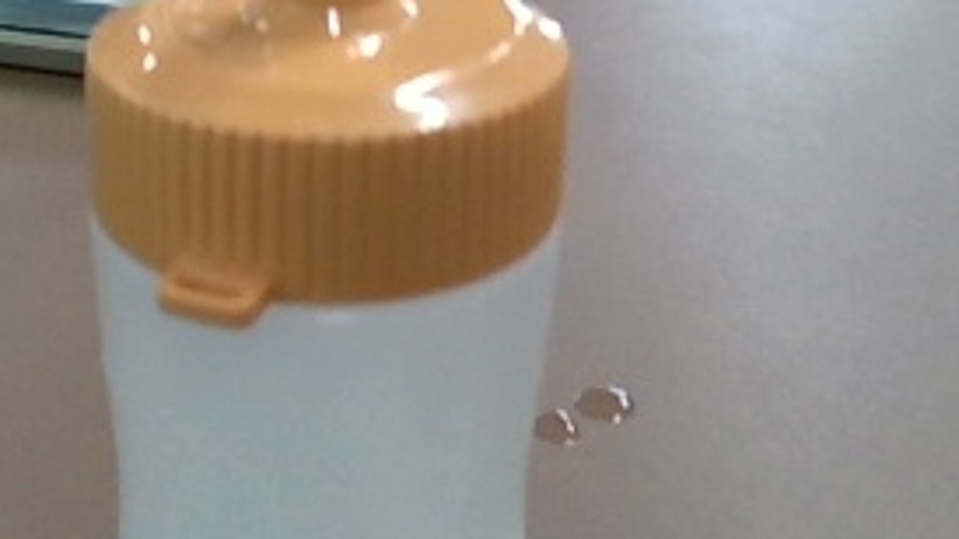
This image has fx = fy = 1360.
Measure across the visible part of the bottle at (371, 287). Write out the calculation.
Physical span: about 4.7 cm
Opposite edges: (99, 287), (551, 287)
Apparent span = 551 - 99 = 452 px
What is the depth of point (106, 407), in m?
0.35
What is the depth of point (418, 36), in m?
0.13
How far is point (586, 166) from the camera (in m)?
0.48
